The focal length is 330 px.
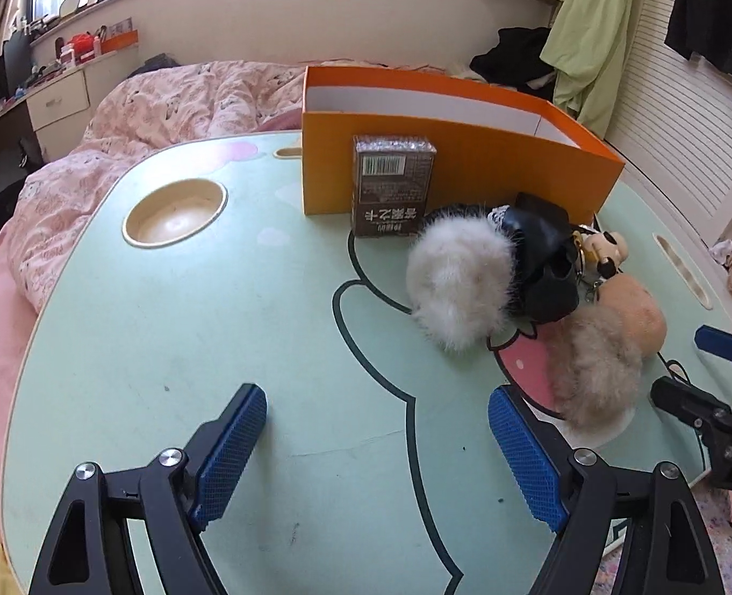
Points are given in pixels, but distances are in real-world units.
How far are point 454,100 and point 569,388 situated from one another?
0.26 m

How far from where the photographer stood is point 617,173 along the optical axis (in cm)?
18.9

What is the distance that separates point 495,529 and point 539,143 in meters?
0.20

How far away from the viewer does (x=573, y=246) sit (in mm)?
133

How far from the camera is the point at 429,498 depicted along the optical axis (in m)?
0.10

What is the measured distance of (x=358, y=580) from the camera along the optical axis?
0.08m

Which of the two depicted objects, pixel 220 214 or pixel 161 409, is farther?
pixel 220 214

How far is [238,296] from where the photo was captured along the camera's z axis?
0.498ft

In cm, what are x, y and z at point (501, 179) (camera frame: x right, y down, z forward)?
(8.5, -7.5, 18.8)

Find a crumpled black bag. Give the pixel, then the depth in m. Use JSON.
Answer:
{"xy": [544, 270], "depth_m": 0.128}

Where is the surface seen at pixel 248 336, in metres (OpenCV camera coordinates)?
(-0.052, 0.017, 0.139)

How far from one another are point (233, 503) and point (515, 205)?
0.22m

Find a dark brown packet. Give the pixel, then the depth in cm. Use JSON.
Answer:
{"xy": [394, 186], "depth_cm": 16.2}

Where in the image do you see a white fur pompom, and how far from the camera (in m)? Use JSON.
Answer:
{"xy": [458, 286], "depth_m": 0.119}

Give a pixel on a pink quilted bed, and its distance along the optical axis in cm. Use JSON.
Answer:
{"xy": [163, 103], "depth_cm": 62.6}

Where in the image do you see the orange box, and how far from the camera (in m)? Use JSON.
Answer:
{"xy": [512, 162], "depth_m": 0.177}

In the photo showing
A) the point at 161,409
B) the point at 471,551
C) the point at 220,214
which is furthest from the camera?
the point at 220,214

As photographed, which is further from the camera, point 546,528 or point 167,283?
point 167,283

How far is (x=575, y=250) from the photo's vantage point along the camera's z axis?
13.4cm

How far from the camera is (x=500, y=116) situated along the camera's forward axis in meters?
0.27

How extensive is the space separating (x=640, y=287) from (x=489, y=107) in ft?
0.71

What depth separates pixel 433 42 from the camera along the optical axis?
3.555 feet
